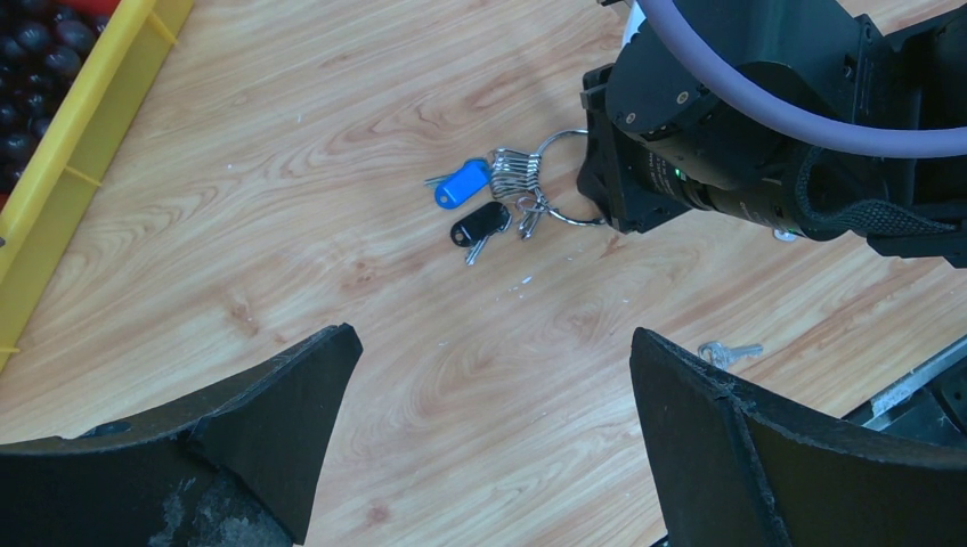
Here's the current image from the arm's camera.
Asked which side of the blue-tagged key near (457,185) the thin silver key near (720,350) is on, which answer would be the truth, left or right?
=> Right.
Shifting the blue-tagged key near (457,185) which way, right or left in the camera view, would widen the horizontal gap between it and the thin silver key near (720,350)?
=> Left.
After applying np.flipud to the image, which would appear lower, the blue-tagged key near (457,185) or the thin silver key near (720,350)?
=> The blue-tagged key.
